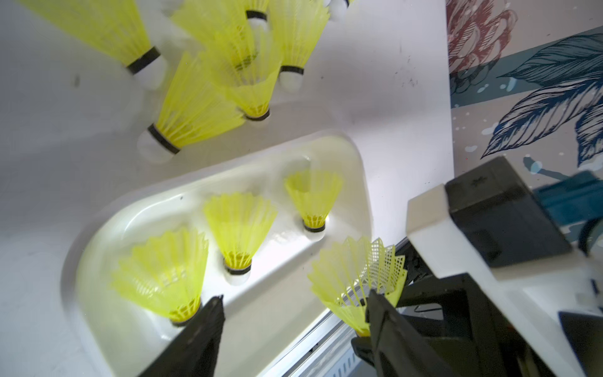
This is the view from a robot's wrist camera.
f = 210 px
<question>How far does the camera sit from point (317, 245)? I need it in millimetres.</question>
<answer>about 282 mm</answer>
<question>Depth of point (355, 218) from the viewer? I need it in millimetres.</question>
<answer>about 253 mm</answer>
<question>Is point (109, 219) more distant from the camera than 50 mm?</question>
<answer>yes</answer>
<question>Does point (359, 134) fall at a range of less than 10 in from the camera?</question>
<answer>no</answer>
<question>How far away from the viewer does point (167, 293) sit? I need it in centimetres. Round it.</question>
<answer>about 16 cm</answer>
